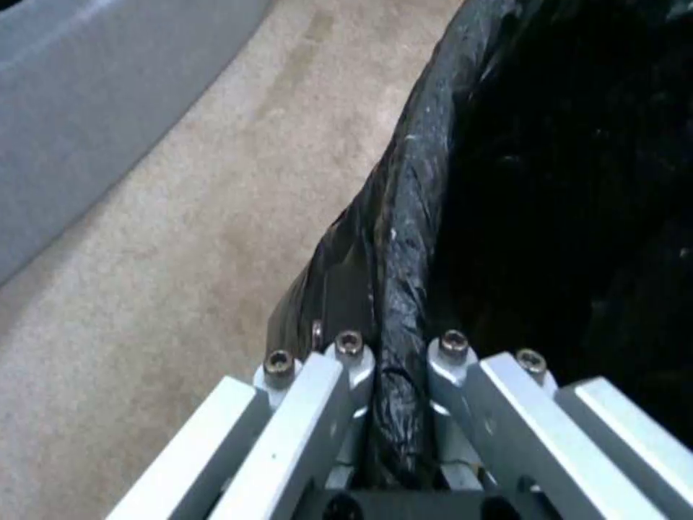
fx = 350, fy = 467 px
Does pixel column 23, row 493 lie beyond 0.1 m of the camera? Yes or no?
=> Yes.
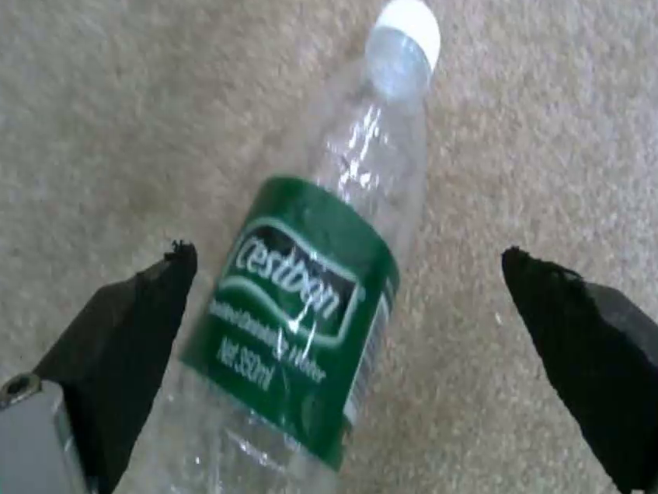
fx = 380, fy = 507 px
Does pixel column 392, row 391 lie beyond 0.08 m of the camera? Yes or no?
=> Yes.
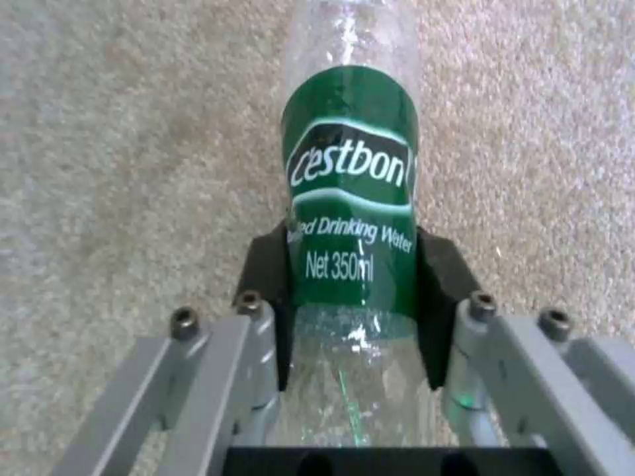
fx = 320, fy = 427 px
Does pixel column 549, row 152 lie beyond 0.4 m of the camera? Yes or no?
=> No.
